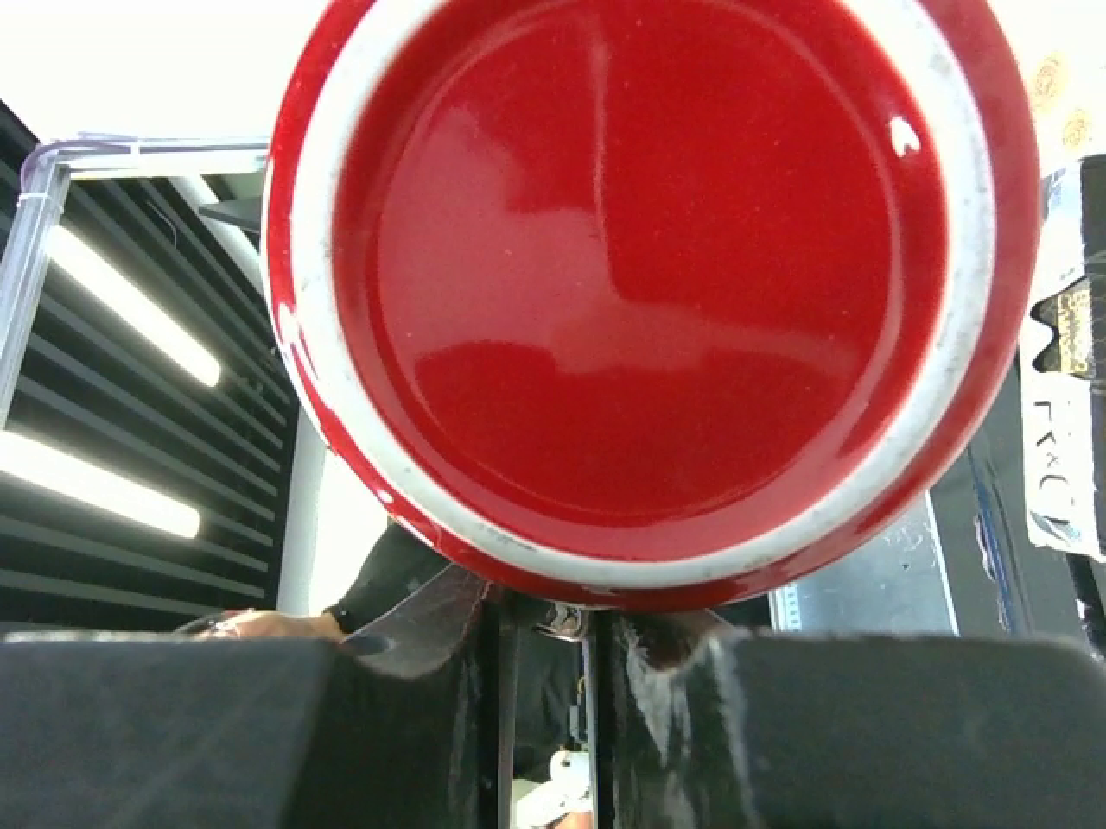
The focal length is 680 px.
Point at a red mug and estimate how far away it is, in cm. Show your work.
Pixel: (650, 284)
Edge pixels: (270, 304), (1023, 304)
Apparent span = 1023 - 270 = 753 px
Actual span: about 8.9 cm
Depth = focal length * actual span / apparent span = 680 * 8.9 / 753 = 8.0 cm
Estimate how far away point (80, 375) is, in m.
2.62
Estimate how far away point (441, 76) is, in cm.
8.2
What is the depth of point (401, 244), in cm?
8.8
